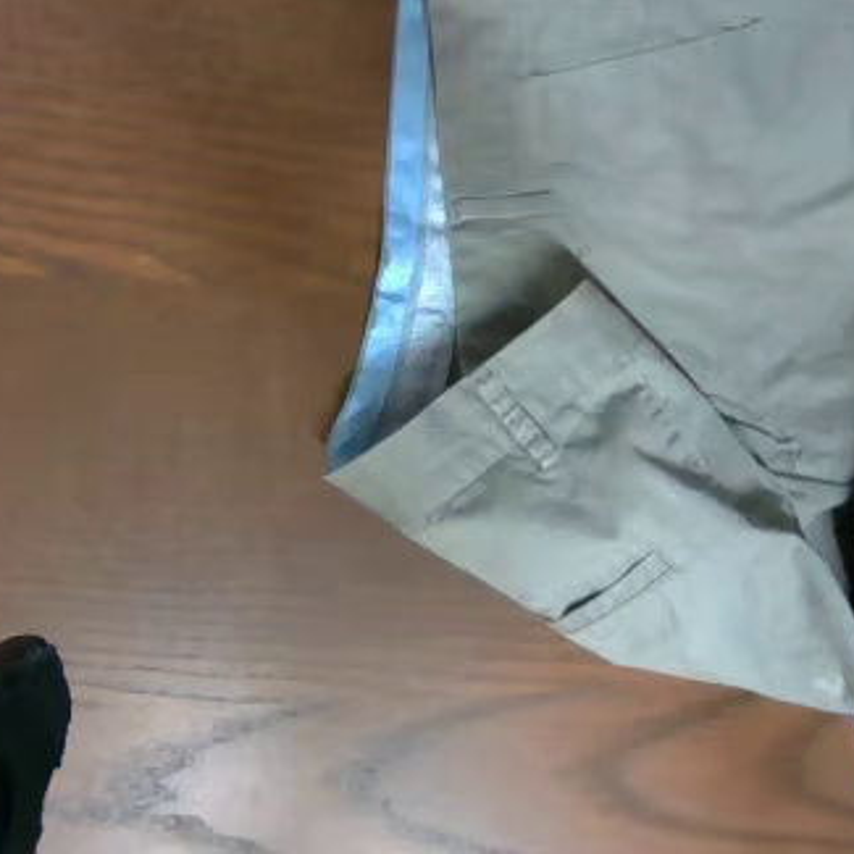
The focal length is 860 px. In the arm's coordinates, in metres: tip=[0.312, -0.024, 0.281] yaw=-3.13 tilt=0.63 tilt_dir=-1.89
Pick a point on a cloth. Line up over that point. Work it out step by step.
Cloth: pixel (800, 363)
Spot straight below the gripper: (312, 544)
Offset right in the picture: about 0.243 m
Offset up in the picture: about 0.092 m
Picture right, in the arm's axes = (cos(yaw), sin(yaw)) = (cos(-3.13), sin(-3.13)) = (-1.000, -0.012)
Picture up, in the arm's axes = (-sin(yaw), cos(yaw)) = (0.012, -1.000)
Move = offset right * picture right + offset up * picture up = 0.243 * (-1.000, -0.012) + 0.092 * (0.012, -1.000) = (-0.242, -0.095) m
Target = tip + move = (0.312, -0.024) + (-0.242, -0.095) = (0.070, -0.119) m
Distance to move = sqrt((-0.242)^2 + (-0.095)^2) = 0.260 m
Lined up to begin with (within 0.02 m)? 0.260 >= 0.02, so no
